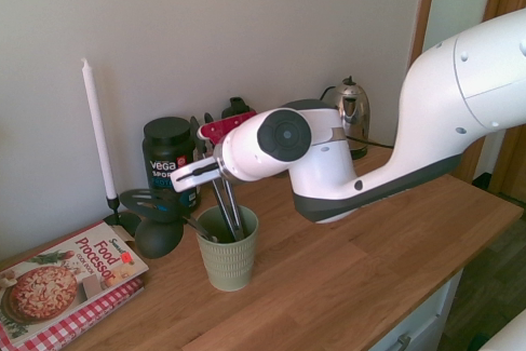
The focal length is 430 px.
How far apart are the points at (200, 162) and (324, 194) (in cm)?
20.8
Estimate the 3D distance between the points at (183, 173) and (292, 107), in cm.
20.6
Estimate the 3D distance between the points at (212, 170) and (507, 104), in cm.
41.1
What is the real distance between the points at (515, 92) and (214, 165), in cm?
41.7
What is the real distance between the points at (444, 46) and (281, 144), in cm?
21.5
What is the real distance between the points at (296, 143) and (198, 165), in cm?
19.6
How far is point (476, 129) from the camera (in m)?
0.445
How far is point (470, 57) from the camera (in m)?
0.416
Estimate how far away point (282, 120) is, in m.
0.554
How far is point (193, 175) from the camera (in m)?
0.665
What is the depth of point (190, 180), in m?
0.681
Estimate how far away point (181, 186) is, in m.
0.698
